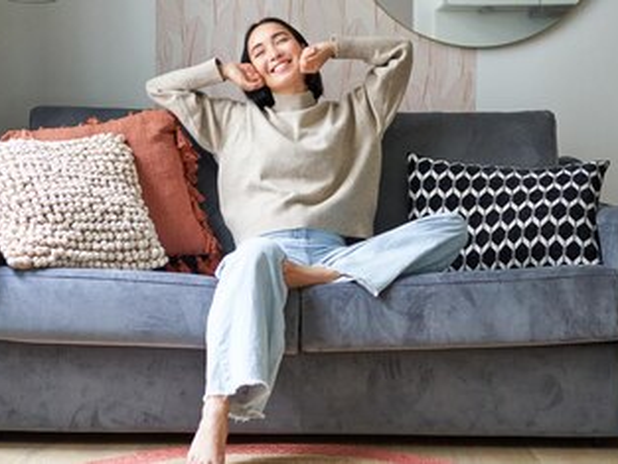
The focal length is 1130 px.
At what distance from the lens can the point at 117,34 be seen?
3313 millimetres

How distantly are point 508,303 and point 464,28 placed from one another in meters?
1.24

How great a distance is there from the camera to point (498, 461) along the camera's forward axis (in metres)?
2.30

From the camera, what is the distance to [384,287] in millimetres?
2320

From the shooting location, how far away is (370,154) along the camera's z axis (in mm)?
2807

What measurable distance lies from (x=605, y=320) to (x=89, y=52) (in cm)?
175

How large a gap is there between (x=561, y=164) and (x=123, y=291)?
1.27 m

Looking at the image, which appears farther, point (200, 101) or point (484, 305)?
point (200, 101)

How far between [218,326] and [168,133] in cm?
80

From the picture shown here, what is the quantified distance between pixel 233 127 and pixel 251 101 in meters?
0.09

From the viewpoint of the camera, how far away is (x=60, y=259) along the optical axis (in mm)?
2389

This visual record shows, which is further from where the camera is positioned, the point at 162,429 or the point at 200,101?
the point at 200,101

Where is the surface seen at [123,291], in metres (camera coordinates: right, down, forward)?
(-0.38, 0.12, 2.31)

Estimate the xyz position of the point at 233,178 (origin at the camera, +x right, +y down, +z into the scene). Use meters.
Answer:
(-0.19, -0.13, 2.80)

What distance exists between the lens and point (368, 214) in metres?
2.78

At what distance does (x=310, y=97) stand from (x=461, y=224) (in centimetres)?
57

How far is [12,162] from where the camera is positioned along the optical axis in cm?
250

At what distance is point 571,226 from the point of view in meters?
2.59

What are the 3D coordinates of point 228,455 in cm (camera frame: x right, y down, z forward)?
(-17, 46, 231)

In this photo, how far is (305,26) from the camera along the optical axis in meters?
3.31

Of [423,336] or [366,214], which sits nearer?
[423,336]
